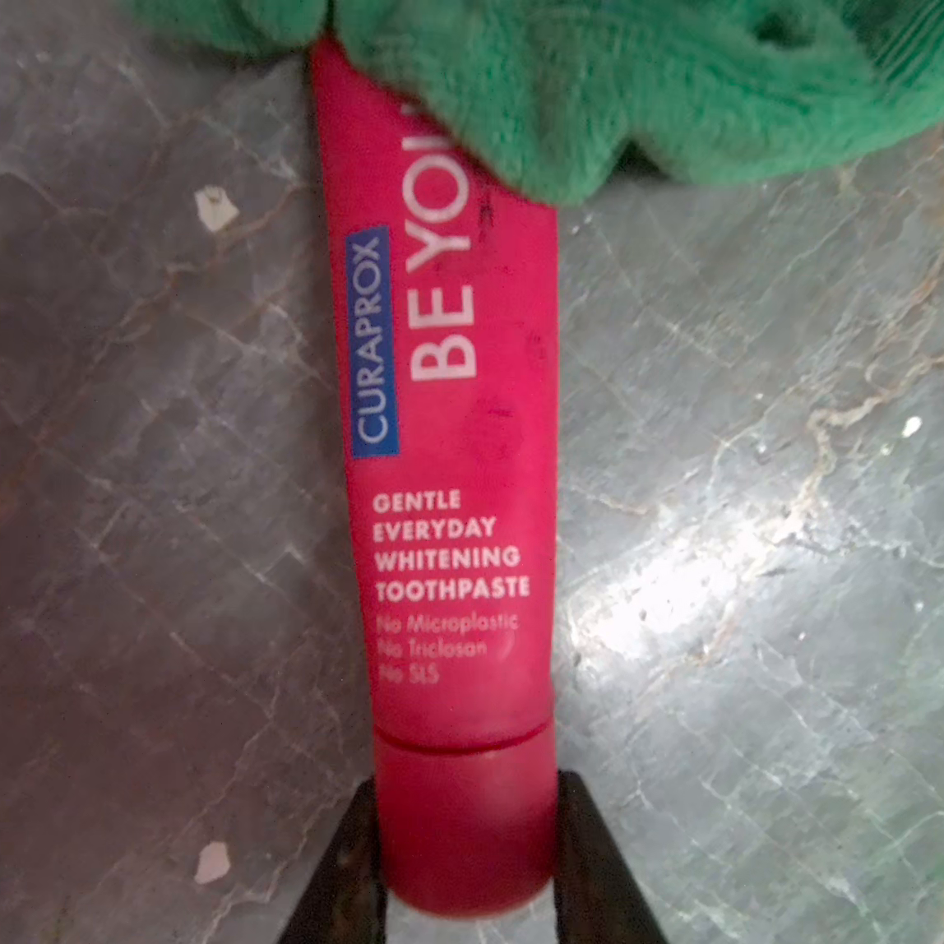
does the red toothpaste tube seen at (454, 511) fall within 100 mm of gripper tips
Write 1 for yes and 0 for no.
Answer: 1
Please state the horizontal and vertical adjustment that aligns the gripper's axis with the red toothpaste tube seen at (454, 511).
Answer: left: 2 mm, up: 50 mm
